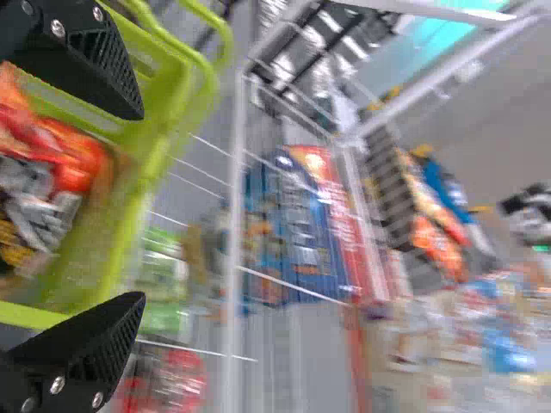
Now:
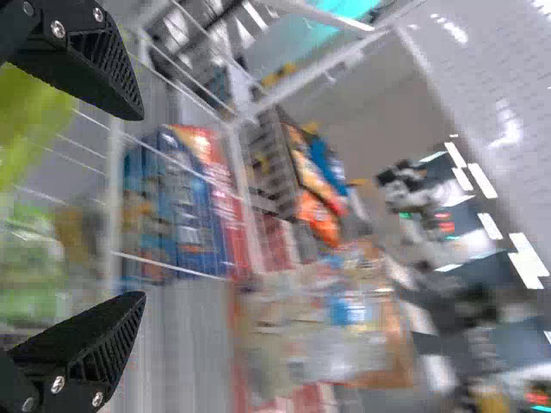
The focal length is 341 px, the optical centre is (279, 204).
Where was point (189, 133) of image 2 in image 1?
[304, 153]
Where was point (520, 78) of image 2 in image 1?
out of view
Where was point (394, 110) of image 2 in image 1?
[524, 124]
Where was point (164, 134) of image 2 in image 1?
[279, 156]
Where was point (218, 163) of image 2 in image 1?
[333, 181]
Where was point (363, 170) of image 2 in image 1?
[486, 195]
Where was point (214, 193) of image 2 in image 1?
[331, 212]
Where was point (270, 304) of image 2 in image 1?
[404, 335]
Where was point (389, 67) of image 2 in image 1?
[515, 76]
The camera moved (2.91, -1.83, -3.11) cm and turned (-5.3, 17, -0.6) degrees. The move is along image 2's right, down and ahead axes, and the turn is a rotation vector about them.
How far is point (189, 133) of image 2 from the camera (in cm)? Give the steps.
Match in image 1: (304, 153)
Lens distortion: small
Without the rotation = (304, 153) rotated by (5.3, -17, 0.6) degrees = (202, 118)
Parallax in y = 118 - 133 = -15 px
Pixels from centre = 118 - 204 = -86 px
Depth = (focal length · move down - pixels from centre · move ahead) / parallax = (341 · (-1.83) - (-86) · (-3.11)) / (-15) = (-624.03 - 267.46) / (-15) = -891.49 / (-15) = 59.4 cm
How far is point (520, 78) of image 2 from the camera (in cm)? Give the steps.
Match in image 1: out of view, so can't triangulate
Depth by eye ≈ 41.2 cm
